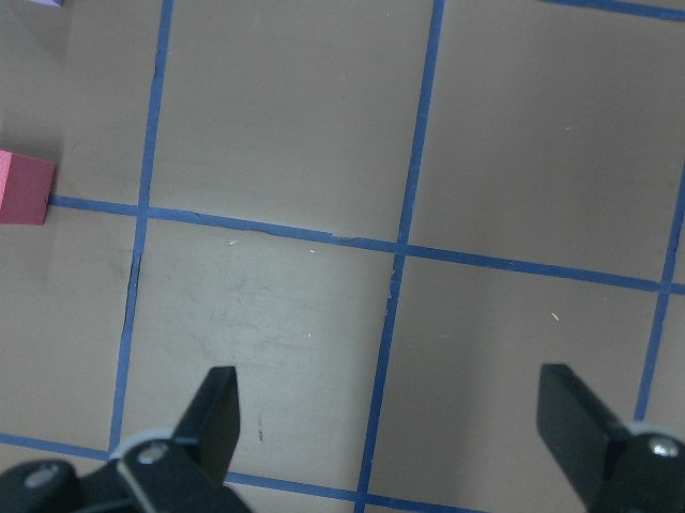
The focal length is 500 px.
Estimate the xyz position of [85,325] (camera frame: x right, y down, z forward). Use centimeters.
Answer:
(-24.9, 6.6, 46.8)

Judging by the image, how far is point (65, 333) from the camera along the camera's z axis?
46.9cm

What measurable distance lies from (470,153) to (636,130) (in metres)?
0.147

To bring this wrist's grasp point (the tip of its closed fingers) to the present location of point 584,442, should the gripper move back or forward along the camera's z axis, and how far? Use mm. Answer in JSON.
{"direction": "back", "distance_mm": 44}

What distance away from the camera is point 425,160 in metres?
0.449

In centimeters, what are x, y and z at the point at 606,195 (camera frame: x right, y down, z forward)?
(22.7, -5.4, 44.6)

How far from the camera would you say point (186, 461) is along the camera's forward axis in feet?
0.319

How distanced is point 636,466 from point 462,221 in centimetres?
36.8

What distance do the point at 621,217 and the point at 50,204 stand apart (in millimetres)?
519

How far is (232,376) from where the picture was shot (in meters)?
0.136

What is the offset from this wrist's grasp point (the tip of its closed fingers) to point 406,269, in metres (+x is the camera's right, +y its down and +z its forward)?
(0.039, -0.025, 0.296)

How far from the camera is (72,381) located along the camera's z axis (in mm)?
472

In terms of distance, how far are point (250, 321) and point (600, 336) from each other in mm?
320

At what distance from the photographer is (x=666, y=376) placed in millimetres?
455

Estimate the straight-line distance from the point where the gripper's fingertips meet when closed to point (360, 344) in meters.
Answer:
0.305

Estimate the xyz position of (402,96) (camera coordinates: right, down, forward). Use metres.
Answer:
(0.046, -0.141, 0.446)

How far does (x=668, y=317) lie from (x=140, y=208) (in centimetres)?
49.0

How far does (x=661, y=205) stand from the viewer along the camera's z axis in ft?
1.460

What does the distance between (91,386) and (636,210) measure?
1.728ft

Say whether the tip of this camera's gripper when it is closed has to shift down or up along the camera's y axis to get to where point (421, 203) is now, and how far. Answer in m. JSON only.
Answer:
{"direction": "up", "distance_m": 0.085}

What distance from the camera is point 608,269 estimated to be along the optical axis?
0.450 meters

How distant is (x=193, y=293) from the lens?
18.23 inches
